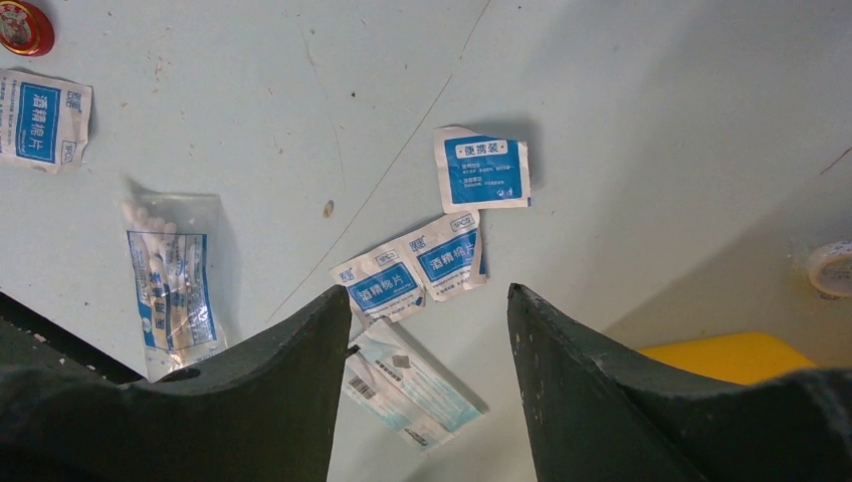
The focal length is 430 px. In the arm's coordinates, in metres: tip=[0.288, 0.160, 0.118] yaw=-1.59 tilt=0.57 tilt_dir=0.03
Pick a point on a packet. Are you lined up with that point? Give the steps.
Packet: at (45, 104)
Where the gripper would land: (434, 216)
Error right in the picture ~ -0.208 m
Error up in the picture ~ 0.063 m
Picture right, in the arm's axes = (cos(yaw), sin(yaw)) = (cos(-1.59), sin(-1.59)) = (-0.019, -1.000)
Picture up, in the arm's axes = (-sin(yaw), cos(yaw)) = (1.000, -0.019)
Move = error right * picture right + error up * picture up = -0.208 * (-0.019, -1.000) + 0.063 * (1.000, -0.019) = (0.067, 0.207) m
Goal = tip + move = (0.288, 0.160) + (0.067, 0.207) = (0.355, 0.367) m
Distance to move = sqrt(0.067**2 + 0.207**2) = 0.218 m
Lined up (within 0.02 m)? 0.218 >= 0.02, so no
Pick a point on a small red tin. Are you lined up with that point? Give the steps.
Small red tin: at (25, 24)
Where the gripper would land: (434, 216)
Error right in the picture ~ -0.204 m
Error up in the picture ~ 0.100 m
Picture right, in the arm's axes = (cos(yaw), sin(yaw)) = (cos(-1.59), sin(-1.59)) = (-0.019, -1.000)
Picture up, in the arm's axes = (-sin(yaw), cos(yaw)) = (1.000, -0.019)
Move = error right * picture right + error up * picture up = -0.204 * (-0.019, -1.000) + 0.100 * (1.000, -0.019) = (0.104, 0.202) m
Goal = tip + move = (0.288, 0.160) + (0.104, 0.202) = (0.392, 0.362) m
Distance to move = sqrt(0.104**2 + 0.202**2) = 0.227 m
Lined up (within 0.02 m)? 0.227 >= 0.02, so no
